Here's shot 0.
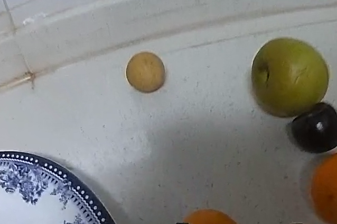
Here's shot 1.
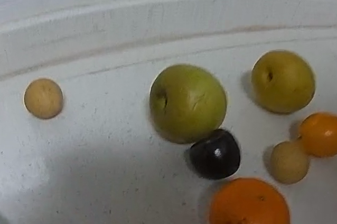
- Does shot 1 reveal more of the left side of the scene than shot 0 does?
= no
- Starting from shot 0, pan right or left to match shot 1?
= right
